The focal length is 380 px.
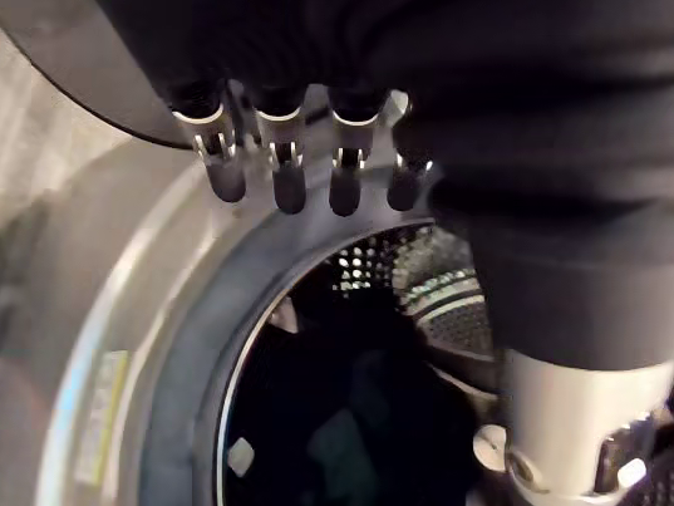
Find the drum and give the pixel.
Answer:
(441, 288)

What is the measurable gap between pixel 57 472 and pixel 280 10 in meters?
0.299

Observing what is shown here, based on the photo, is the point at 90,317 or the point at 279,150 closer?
the point at 279,150

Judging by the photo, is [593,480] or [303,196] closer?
[593,480]

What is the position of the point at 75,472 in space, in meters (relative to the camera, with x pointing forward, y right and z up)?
(0.238, -0.157, -0.133)

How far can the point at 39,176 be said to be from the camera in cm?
43.8

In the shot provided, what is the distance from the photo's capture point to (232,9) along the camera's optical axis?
0.068m

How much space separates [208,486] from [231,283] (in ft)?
0.430

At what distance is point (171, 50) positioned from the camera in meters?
0.083

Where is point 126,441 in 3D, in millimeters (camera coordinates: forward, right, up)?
(237, -126, -114)

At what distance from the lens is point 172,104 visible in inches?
4.34

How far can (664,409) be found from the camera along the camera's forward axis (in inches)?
6.89

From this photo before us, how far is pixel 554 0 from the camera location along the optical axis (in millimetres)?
42

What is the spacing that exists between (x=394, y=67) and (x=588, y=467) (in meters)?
0.078

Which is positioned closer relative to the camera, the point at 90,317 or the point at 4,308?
the point at 90,317

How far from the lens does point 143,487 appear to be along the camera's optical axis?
0.227m

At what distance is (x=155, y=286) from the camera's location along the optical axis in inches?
10.51

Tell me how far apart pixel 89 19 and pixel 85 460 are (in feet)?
0.865
